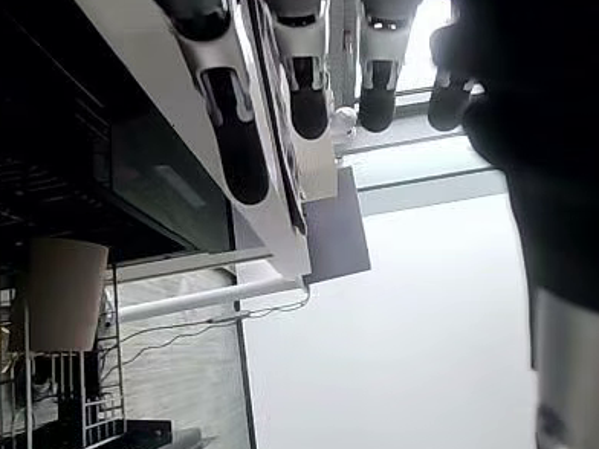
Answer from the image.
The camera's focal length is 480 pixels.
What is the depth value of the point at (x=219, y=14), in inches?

~4.3 in

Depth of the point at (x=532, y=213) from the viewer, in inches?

~2.3 in

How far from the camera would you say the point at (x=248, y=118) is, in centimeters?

~14.6 cm

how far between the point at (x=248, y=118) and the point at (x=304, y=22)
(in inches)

~1.3 in

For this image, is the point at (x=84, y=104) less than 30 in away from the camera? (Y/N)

Y

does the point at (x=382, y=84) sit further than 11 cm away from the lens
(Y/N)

Y

